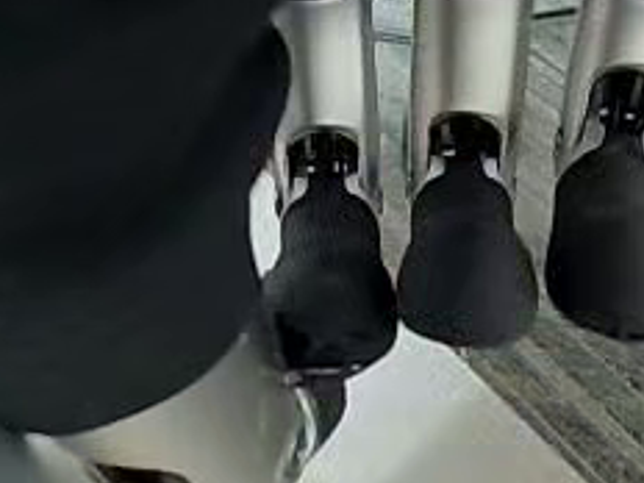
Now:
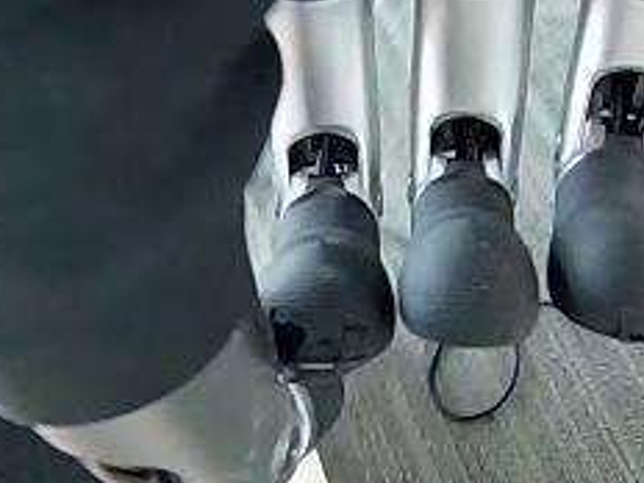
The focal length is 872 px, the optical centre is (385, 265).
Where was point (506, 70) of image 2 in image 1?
moved
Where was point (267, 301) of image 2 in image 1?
on the gripper
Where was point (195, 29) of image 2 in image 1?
on the gripper
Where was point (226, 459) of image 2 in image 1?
on the gripper
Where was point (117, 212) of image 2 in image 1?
on the gripper
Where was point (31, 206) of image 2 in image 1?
on the gripper
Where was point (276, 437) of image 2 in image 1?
on the gripper
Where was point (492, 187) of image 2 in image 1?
on the gripper
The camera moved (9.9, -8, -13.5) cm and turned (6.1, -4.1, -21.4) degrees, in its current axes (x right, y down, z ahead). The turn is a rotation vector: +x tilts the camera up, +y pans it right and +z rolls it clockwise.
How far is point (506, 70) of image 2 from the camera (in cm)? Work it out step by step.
Match in image 1: it moved, so can't triangulate
Depth ~ 13.9 cm
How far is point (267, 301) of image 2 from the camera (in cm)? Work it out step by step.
Match in image 1: it moves with the camera, so can't triangulate
Depth ~ 11.5 cm
